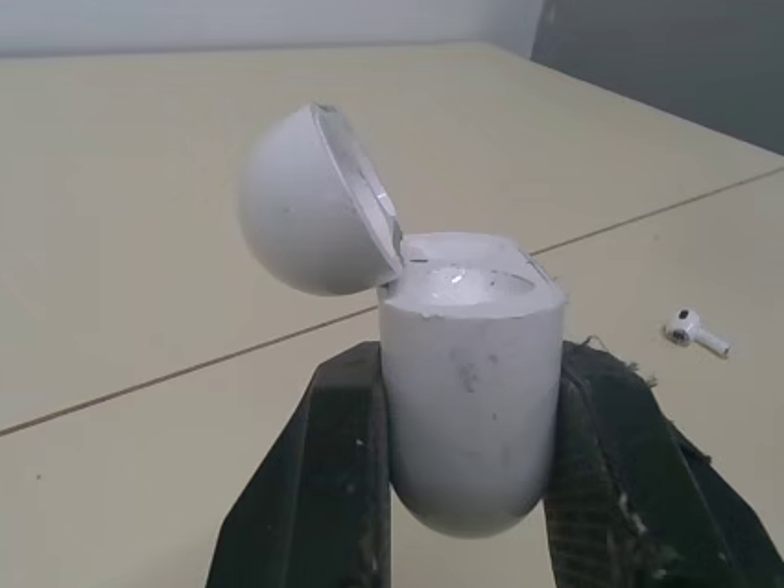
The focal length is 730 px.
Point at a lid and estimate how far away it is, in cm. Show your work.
Pixel: (316, 212)
Edge pixels: (271, 130), (355, 292)
Apparent span = √((355 - 271)² + (292 - 130)²) = 182 px
Real span ≈ 2.0 cm
Distance from the camera = focal length × real span / apparent span = 730 × 2.0 / 182 = 8.0 cm
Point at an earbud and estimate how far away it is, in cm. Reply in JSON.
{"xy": [685, 327], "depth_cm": 33.0}
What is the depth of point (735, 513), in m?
0.06
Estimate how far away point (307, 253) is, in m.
0.08
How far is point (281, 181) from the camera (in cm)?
7.4
